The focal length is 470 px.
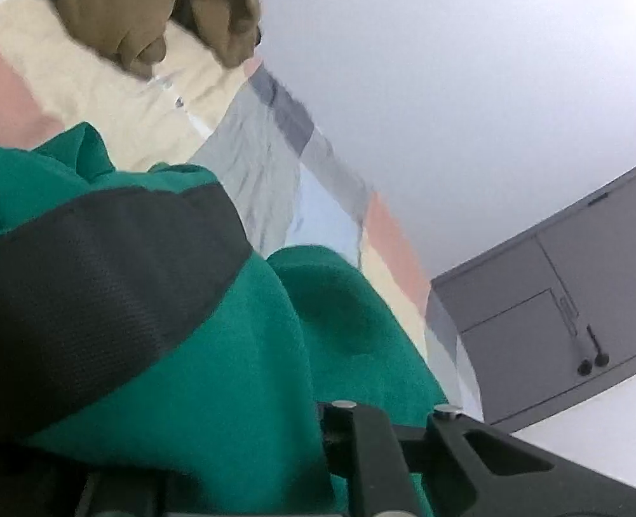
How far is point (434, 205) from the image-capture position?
2327mm

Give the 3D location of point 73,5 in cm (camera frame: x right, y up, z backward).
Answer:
(-23.3, 25.7, -38.2)

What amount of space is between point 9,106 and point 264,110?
1.679 ft

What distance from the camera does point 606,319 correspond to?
1.729m

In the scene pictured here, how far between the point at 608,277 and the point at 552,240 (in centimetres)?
46.6

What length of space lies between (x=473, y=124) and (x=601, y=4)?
906 mm

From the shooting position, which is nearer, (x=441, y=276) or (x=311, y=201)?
(x=311, y=201)

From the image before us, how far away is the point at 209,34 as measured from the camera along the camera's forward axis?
2.163 feet

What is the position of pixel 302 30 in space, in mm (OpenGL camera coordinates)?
(-44, 944, -1831)

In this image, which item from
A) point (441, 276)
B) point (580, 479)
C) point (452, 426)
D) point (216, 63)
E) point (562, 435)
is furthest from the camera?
point (441, 276)

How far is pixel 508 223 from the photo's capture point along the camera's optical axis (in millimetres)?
2376

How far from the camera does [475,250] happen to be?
8.140 ft

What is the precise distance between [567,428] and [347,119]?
5.132 ft

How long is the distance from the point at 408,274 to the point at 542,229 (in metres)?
1.755

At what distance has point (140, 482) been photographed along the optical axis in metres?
0.067

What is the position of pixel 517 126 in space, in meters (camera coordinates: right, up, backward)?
(0.952, 0.617, -2.061)

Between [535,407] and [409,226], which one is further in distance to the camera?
[409,226]

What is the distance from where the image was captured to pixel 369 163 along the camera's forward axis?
86.45 inches

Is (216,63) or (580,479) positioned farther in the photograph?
(216,63)

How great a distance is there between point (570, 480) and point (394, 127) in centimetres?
214.3

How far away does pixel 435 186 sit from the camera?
226.5cm

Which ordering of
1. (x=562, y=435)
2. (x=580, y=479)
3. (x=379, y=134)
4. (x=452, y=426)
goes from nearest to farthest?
(x=580, y=479) → (x=452, y=426) → (x=562, y=435) → (x=379, y=134)

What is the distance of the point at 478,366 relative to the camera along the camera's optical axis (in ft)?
6.684
